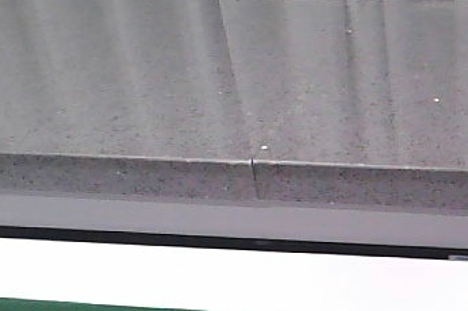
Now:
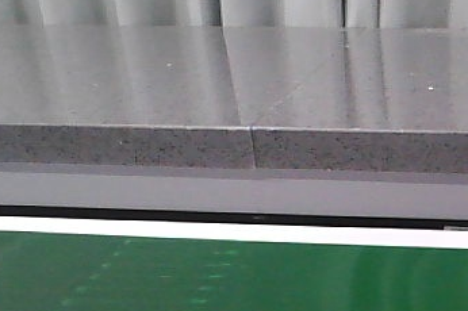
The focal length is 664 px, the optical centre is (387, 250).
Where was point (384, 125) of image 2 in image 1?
[389, 158]
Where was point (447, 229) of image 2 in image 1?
[452, 258]
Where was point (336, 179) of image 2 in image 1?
[339, 209]
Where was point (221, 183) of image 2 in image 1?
[222, 210]
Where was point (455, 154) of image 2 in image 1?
[461, 191]
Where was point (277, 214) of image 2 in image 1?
[280, 240]
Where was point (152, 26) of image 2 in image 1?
out of view
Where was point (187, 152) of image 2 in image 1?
[187, 182]
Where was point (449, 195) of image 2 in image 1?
[455, 226]
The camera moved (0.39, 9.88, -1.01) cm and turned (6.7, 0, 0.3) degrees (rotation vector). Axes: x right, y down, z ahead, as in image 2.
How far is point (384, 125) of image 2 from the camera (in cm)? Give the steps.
Same point in image 1: (389, 158)
Lens distortion: small
Corrected for the turn = (389, 158) rotated by (-6.7, 0, -0.3) degrees = (389, 236)
Parallax in y = 236 − 125 = 111 px
Pixels from centre = 236 − 250 = -14 px
Depth = (focal length × move down − pixels from centre × move ahead) ÷ parallax = (664 × 9.88 − (-14) × (-1.01)) ÷ 111 = (6560.32 − 14.14) ÷ 111 = 6546.18 ÷ 111 = 59.0 cm
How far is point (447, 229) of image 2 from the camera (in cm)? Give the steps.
Same point in image 1: (452, 258)
Lens distortion: small
Corrected for the turn = (452, 258) rotated by (-6.7, 0, -0.3) degrees = (453, 336)
Parallax in y = 336 − 229 = 107 px
Pixels from centre = 336 − 250 = 86 px
Depth = (focal length × move down − pixels from centre × move ahead) ÷ parallax = (664 × 9.88 − 86 × (-1.01)) ÷ 107 = (6560.32 − (-86.86)) ÷ 107 = 6647.18 ÷ 107 = 62.1 cm
